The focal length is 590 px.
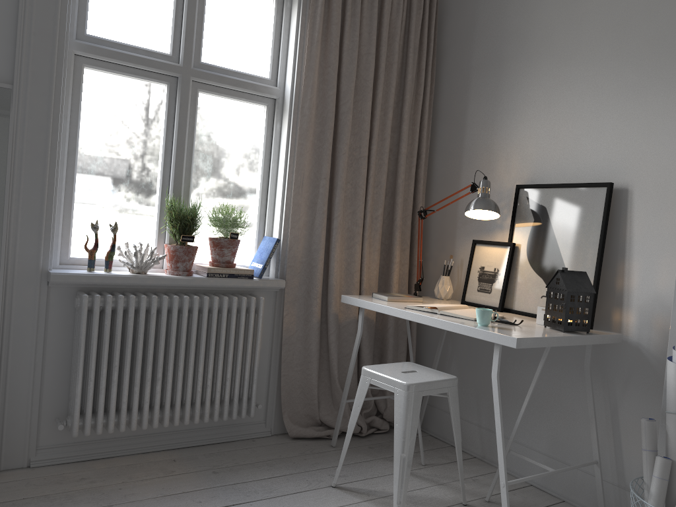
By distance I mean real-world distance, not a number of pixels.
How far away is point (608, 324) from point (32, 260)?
2.40 metres

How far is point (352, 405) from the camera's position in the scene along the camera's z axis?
3173mm

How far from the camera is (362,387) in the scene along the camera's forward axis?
2.45 meters

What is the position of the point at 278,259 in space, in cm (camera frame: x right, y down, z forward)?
(-31, 4, 303)

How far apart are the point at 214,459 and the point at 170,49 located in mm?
1918

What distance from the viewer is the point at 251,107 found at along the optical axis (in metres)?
3.02

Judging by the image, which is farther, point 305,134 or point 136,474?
point 305,134

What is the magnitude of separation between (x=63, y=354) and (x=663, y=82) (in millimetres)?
2707

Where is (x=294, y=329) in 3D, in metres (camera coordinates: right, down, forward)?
(-0.23, 0.40, 3.03)

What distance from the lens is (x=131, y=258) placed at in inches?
104

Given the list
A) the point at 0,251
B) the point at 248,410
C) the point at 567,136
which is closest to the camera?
the point at 0,251

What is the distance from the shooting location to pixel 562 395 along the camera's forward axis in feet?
8.58

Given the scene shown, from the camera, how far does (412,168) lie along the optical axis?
3315 millimetres

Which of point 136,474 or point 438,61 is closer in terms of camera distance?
point 136,474

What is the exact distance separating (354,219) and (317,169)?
334 millimetres

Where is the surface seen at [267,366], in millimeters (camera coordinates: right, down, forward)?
(-366, 596, 3044)

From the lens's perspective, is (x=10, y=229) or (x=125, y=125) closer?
(x=10, y=229)

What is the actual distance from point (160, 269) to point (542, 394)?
188 cm

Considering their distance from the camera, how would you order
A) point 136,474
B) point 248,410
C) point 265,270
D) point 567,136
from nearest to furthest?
point 136,474, point 567,136, point 248,410, point 265,270

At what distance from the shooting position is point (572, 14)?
2683 millimetres

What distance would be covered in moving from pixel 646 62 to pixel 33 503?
2.92 m

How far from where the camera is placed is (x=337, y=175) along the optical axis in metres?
3.02

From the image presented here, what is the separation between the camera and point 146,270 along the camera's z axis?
8.66ft
